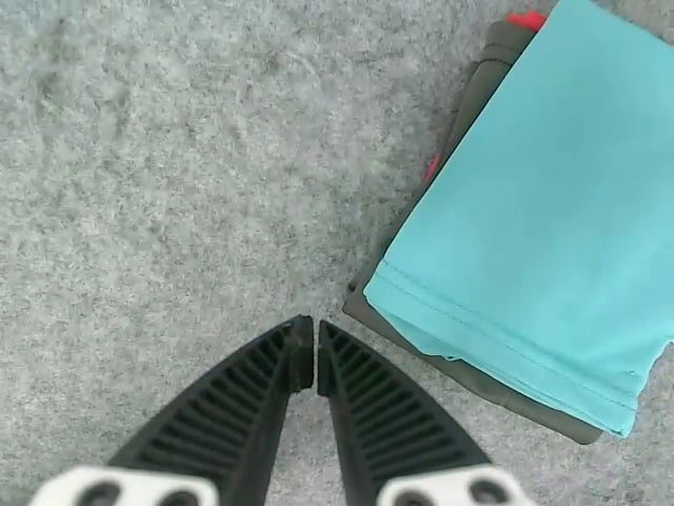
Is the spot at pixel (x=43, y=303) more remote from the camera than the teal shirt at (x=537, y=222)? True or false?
True.
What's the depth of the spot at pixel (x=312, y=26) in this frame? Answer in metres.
0.236 m.
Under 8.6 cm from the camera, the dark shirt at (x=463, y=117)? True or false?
False.
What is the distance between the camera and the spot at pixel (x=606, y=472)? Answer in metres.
0.310 m.
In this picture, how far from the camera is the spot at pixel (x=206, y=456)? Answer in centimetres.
8.2 cm.
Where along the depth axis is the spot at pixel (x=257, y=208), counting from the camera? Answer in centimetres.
25.2 cm.
